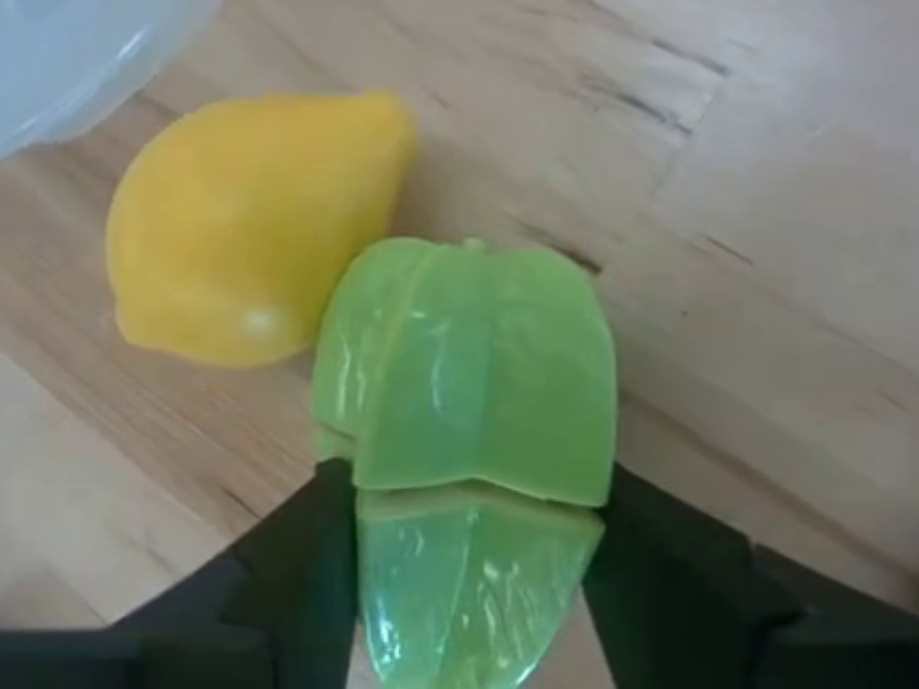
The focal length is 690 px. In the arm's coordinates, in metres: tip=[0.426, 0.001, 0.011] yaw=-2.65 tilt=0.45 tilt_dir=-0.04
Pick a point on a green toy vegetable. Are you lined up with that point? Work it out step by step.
Green toy vegetable: pixel (463, 434)
Spot straight below the gripper: (469, 481)
Error right in the image ≈ 0.004 m
Error up in the image ≈ 0.012 m
Image right, in the arm's axes = (cos(yaw), sin(yaw)) = (cos(-2.65), sin(-2.65)) = (-0.882, -0.472)
Image up, in the arm's axes = (-sin(yaw), cos(yaw)) = (0.472, -0.882)
Move = error right × image right + error up × image up = 0.004 × (-0.882, -0.472) + 0.012 × (0.472, -0.882) = (0.002, -0.012) m
Goal = tip + move = (0.426, 0.001) + (0.002, -0.012) = (0.428, -0.011) m
Length of the move = √(0.002² + (-0.012)²) = 0.012 m
Lined up (within 0.02 m)? 0.012 < 0.02, so yes
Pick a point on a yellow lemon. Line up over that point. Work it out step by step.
Yellow lemon: pixel (252, 222)
Spot straight below the gripper: (469, 481)
Error right in the image ≈ -0.030 m
Error up in the image ≈ 0.040 m
Image right, in the arm's axes = (cos(yaw), sin(yaw)) = (cos(-2.65), sin(-2.65)) = (-0.882, -0.472)
Image up, in the arm's axes = (-sin(yaw), cos(yaw)) = (0.472, -0.882)
Move = error right × image right + error up × image up = -0.030 × (-0.882, -0.472) + 0.040 × (0.472, -0.882) = (0.045, -0.021) m
Goal = tip + move = (0.426, 0.001) + (0.045, -0.021) = (0.471, -0.020) m
Length of the move = √(0.045² + (-0.021)²) = 0.050 m
Lined up before the move (within 0.02 m)? 0.050 ≥ 0.02, so no
